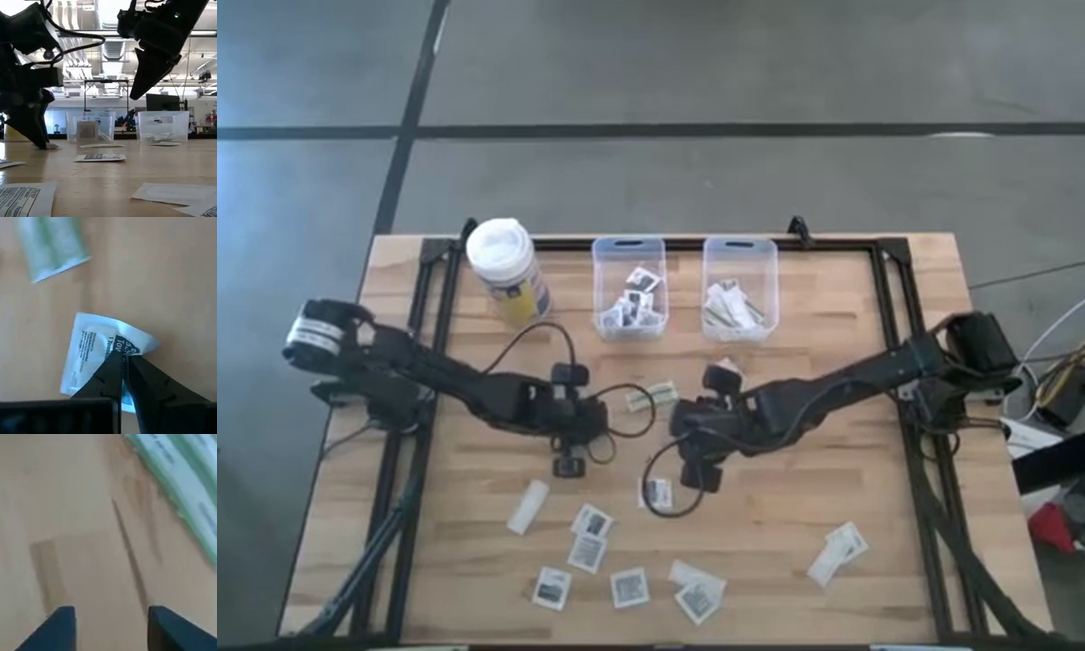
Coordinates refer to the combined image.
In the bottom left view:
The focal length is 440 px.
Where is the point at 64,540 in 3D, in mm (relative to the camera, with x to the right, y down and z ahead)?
(-20, -1, 198)

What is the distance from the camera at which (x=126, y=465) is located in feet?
0.70

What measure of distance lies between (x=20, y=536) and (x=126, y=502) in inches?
2.08

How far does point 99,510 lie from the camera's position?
0.674ft

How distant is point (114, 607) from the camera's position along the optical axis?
0.20 metres

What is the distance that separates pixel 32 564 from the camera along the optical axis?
0.632 ft

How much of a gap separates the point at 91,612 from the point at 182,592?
4.5 cm

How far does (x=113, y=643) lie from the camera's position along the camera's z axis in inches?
7.60

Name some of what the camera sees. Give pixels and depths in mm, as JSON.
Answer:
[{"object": "green-striped strip", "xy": [197, 478], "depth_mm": 217}]

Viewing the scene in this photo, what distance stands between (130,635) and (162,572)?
0.03m

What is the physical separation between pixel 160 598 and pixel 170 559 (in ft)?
0.06

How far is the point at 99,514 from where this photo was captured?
20.5 centimetres

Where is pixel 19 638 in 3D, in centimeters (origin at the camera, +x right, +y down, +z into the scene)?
(-3.9, 4.1, 18.4)

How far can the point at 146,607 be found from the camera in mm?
200

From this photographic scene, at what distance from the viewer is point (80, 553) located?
19.9 centimetres
